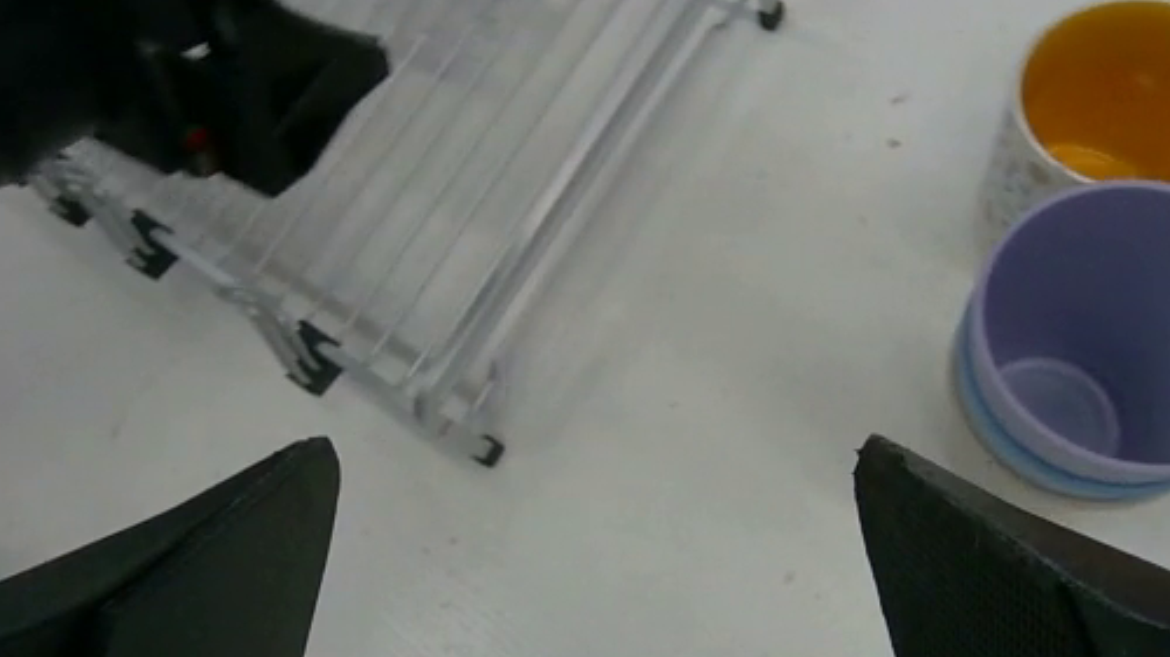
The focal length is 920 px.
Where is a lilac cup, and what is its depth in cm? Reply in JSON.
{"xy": [1143, 335], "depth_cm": 31.2}
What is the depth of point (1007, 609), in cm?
9.3
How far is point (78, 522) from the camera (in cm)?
53.6
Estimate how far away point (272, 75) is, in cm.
31.3
